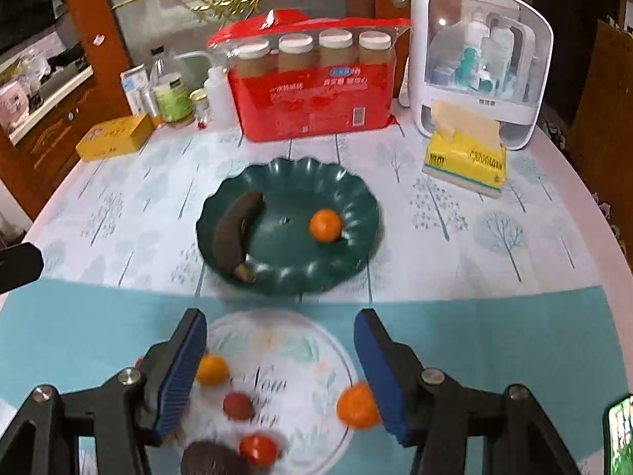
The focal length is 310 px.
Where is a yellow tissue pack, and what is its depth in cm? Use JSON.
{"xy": [464, 151], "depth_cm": 40.1}
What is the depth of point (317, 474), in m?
0.223
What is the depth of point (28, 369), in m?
0.313
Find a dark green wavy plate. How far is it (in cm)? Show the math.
Pixel: (288, 263)
Opposite edges: (196, 228), (379, 225)
Apparent span = sqrt((379 - 196)^2 + (228 - 225)^2) = 183 px
Actual span ≈ 23.8 cm
Distance = focal length * actual span / apparent span = 310 * 23.8 / 183 = 40.3 cm
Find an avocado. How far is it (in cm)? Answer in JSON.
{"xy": [214, 473], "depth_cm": 19.2}
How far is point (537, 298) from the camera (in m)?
0.290
